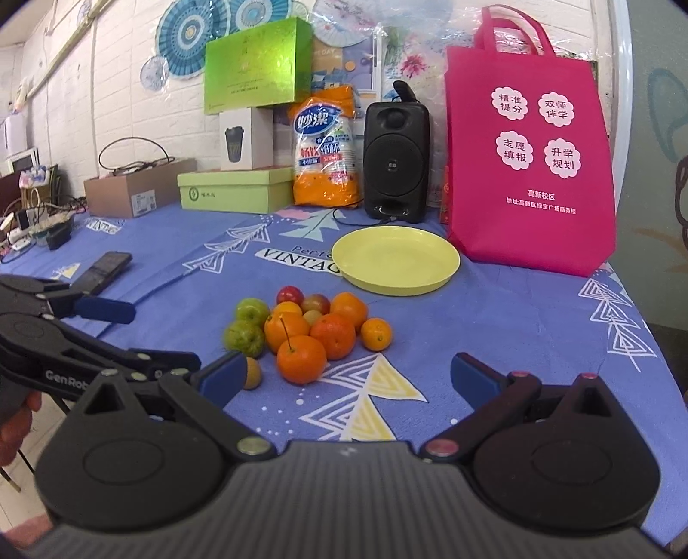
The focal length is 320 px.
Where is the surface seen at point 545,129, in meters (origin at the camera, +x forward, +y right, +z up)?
(0.435, 0.347, 0.254)

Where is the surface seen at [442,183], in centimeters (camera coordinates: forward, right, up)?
(67.5, 21.5, 20.7)

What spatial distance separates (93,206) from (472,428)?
3.571 feet

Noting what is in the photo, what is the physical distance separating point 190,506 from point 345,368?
24.4 cm

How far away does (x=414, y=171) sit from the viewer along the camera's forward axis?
1.842 feet

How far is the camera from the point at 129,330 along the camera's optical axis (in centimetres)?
32.0

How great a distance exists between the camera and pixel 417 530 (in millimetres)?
36

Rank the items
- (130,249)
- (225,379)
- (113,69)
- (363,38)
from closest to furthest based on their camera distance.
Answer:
(225,379), (130,249), (363,38), (113,69)

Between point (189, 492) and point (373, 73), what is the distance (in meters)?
0.755

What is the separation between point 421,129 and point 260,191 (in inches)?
13.81

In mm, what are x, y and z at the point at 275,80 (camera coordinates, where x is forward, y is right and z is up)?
(600, -156, 430)

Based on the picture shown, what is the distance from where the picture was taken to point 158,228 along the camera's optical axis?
0.616 m

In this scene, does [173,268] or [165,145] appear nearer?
[173,268]

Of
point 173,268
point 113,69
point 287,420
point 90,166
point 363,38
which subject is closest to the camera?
point 287,420

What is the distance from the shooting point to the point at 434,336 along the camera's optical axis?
31.9cm

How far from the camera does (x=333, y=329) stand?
28.1 centimetres

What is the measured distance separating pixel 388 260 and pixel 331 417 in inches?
11.51

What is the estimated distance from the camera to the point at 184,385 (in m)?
0.075

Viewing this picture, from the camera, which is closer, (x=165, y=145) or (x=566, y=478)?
(x=566, y=478)

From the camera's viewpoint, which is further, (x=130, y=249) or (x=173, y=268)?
(x=130, y=249)

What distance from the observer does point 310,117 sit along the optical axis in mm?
634

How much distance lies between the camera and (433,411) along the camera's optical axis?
227 millimetres

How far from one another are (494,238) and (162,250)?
567mm
